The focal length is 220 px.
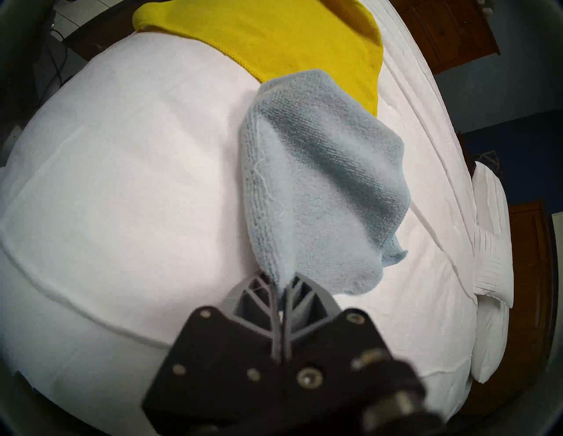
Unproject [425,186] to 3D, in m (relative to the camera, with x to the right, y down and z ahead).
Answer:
(0.249, -0.045, 0.340)

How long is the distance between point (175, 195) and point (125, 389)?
9.2 centimetres

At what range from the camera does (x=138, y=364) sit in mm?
78

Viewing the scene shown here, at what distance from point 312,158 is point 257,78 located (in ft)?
0.239

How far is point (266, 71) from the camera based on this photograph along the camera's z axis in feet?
0.504

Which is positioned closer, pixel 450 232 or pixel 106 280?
pixel 106 280

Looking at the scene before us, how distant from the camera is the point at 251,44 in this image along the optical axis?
0.151m

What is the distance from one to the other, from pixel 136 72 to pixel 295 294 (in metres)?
0.152

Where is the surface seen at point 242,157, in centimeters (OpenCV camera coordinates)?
(-2.1, -3.3, 12.4)

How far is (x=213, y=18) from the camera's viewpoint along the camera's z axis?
0.146 m

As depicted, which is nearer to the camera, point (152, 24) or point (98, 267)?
point (98, 267)

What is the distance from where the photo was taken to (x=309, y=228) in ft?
0.449

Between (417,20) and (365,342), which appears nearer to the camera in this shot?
(365,342)

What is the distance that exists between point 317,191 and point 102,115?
0.132 m

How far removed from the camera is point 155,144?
102 millimetres

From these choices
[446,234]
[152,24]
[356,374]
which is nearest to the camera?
[356,374]

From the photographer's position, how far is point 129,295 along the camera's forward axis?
8.3 cm

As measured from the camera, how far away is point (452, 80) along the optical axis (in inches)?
64.41

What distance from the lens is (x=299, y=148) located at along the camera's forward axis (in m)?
0.137

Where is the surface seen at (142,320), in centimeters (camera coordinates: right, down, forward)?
(-5.9, 4.7, 8.4)

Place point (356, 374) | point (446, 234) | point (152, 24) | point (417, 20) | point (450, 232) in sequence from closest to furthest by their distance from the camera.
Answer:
point (356, 374) → point (152, 24) → point (446, 234) → point (450, 232) → point (417, 20)

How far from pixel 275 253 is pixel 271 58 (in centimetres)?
15.3

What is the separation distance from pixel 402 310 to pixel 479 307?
100.7cm
